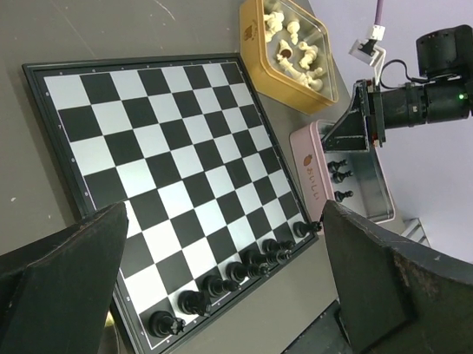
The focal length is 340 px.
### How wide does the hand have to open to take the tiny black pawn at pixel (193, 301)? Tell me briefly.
Roughly 21mm.

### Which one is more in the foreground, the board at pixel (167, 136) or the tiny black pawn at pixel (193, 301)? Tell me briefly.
the tiny black pawn

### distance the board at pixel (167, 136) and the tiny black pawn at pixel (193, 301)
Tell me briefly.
It's about 185mm.

